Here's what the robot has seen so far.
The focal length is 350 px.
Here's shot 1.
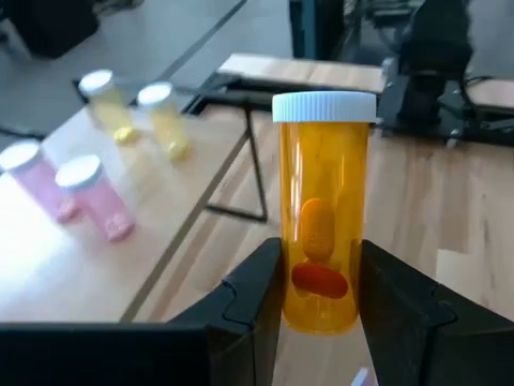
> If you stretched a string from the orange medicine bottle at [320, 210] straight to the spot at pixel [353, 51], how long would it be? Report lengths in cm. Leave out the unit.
214
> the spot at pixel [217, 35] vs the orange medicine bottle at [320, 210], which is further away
spot at pixel [217, 35]
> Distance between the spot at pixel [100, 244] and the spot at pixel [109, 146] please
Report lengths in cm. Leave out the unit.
12
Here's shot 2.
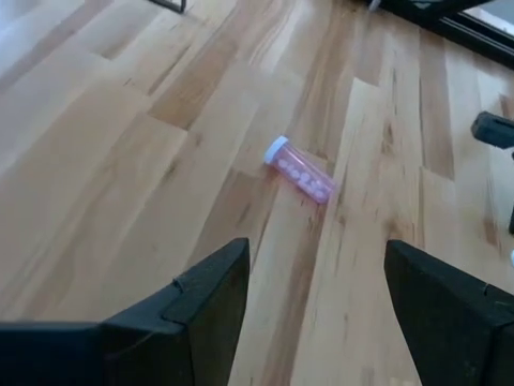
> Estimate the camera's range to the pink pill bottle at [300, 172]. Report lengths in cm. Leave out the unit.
29
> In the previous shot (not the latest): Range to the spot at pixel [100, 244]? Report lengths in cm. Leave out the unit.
27
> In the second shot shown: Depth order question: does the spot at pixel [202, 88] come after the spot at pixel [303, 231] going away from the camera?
Yes.
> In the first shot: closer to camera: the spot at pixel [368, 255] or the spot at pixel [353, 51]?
spot at pixel [368, 255]
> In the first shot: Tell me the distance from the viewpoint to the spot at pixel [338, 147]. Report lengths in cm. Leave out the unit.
9
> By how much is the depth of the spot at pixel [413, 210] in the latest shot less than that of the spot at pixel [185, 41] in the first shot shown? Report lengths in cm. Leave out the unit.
238
